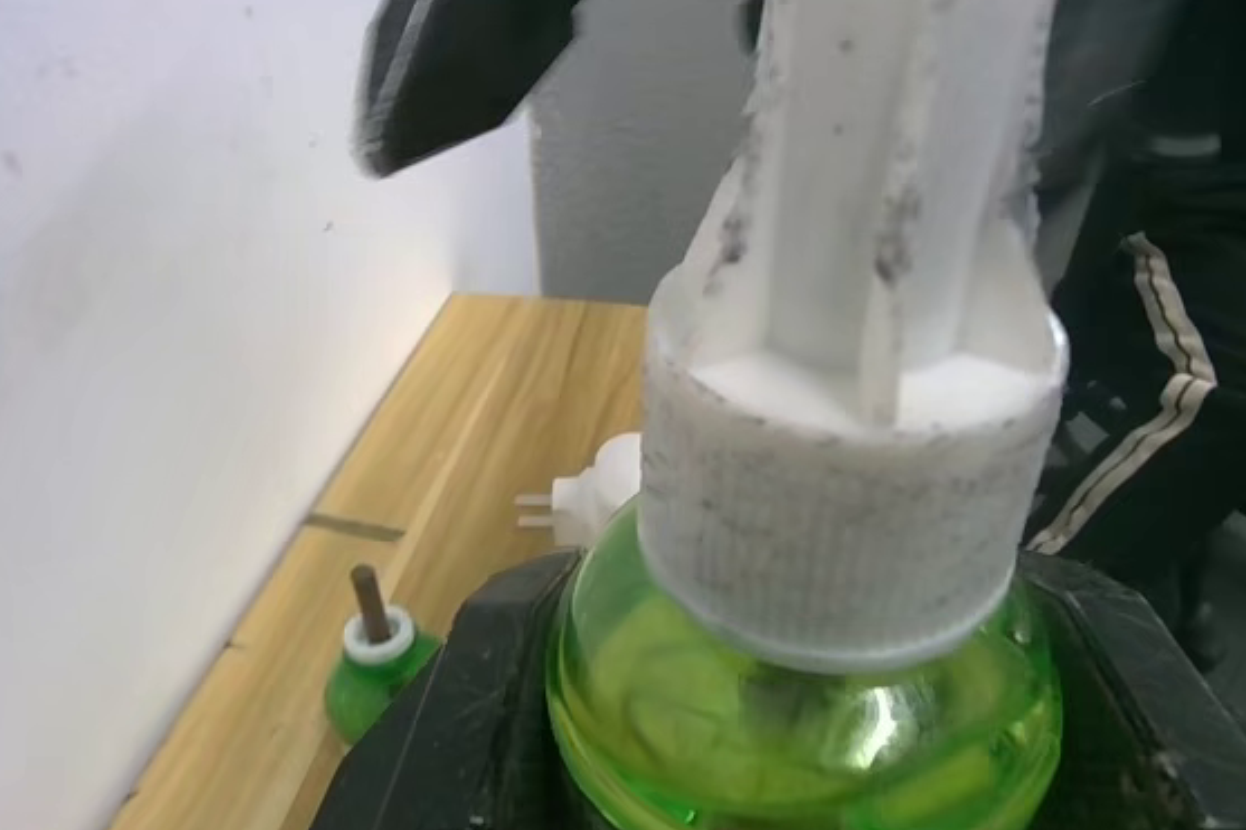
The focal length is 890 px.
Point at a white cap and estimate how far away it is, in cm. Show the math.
Pixel: (788, 350)
Edge pixels: (652, 310), (1057, 325)
Apparent span = √((1057 − 652)² + (325 − 310)²) = 405 px
Real span ≈ 2.6 cm
Depth = focal length × real span ÷ apparent span = 890 × 2.6 ÷ 405 = 5.7 cm
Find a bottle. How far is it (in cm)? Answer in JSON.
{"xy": [804, 696], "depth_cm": 6.0}
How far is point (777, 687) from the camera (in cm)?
6.0
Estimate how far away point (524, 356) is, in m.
0.505
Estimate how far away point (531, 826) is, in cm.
6.6
